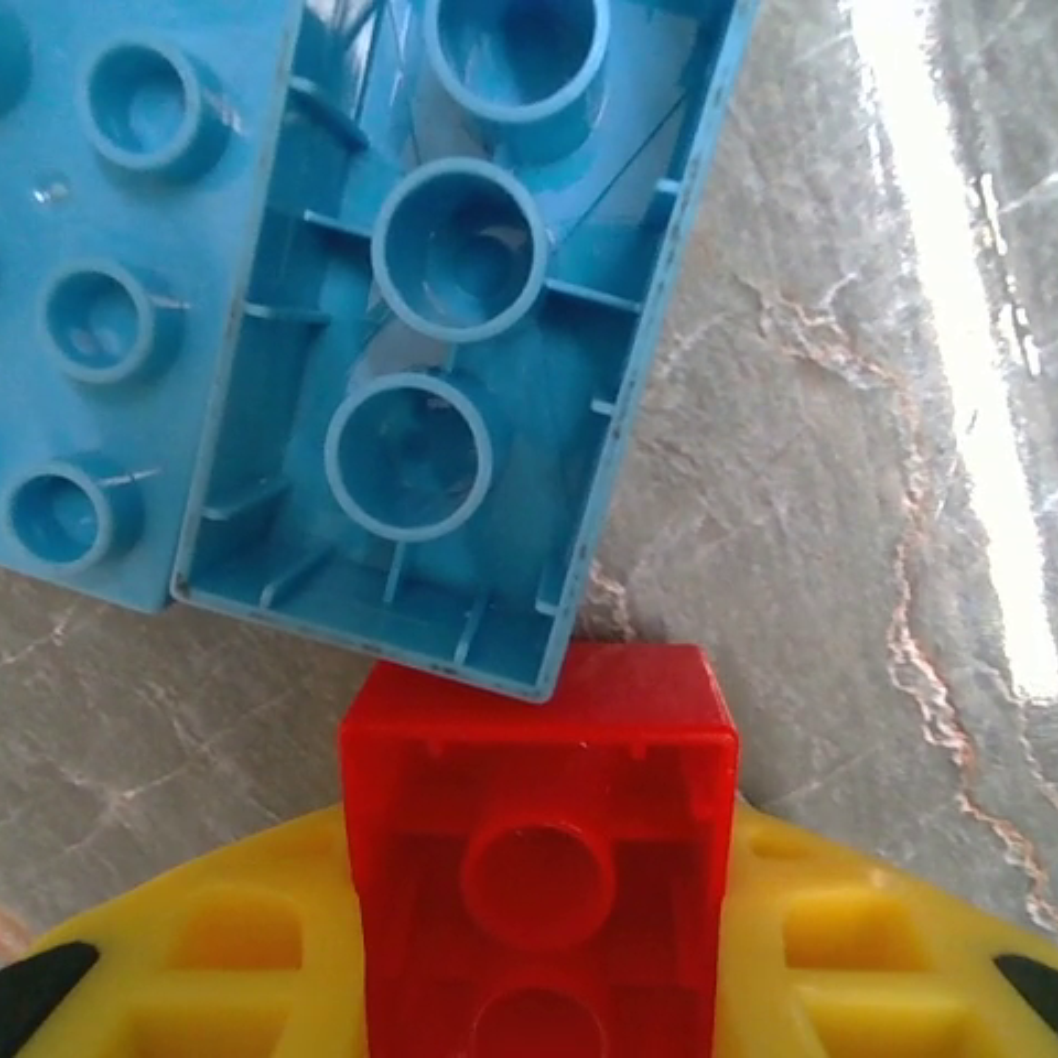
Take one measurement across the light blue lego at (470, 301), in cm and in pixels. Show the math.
Actual span ≈ 3.2 cm
Edges: (256, 240), (650, 353)
Span in the image = √((650 - 256)² + (353 - 240)²) = 410 px
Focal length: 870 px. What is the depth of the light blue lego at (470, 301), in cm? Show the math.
Depth = focal length · actual span / span in the image = 870 · 3.2 / 410 = 6.8 cm
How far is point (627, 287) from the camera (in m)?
0.077
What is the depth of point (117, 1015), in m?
0.055
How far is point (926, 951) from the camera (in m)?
0.063
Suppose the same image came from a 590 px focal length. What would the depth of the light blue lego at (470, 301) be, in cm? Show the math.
Depth = focal length · actual span / span in the image = 590 · 3.2 / 410 = 4.6 cm
